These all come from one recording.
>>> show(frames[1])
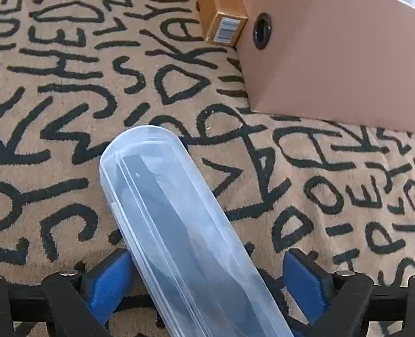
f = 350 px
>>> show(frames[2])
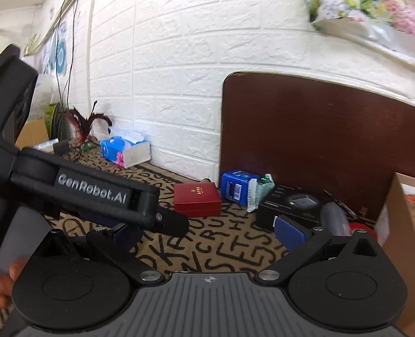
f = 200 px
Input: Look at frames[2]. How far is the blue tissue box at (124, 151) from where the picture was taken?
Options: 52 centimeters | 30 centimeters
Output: 52 centimeters
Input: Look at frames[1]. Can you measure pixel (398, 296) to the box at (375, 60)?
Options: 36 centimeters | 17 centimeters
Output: 17 centimeters
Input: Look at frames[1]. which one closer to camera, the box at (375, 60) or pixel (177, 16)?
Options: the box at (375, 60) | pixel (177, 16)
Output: the box at (375, 60)
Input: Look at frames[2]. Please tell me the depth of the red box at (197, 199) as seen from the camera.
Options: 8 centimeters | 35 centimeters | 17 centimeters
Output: 35 centimeters
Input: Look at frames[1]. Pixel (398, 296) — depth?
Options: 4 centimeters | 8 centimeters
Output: 8 centimeters
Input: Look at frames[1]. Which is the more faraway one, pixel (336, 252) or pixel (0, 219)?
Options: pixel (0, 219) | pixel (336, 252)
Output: pixel (336, 252)
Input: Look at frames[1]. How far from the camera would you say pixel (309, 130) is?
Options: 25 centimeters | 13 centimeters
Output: 25 centimeters
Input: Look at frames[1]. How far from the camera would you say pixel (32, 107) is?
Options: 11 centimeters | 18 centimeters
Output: 18 centimeters
